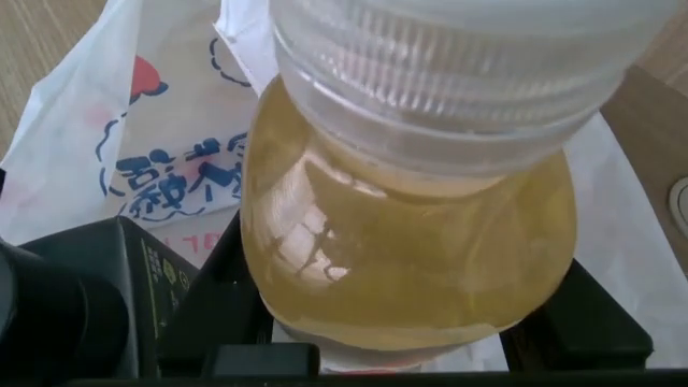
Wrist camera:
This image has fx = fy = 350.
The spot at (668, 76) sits 24.4cm from the camera.
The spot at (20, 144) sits 15.4cm from the camera.
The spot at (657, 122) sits 23.6cm from the camera.
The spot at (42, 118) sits 15.5cm from the camera.
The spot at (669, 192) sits 21.1cm from the camera.
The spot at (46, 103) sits 15.5cm from the camera.
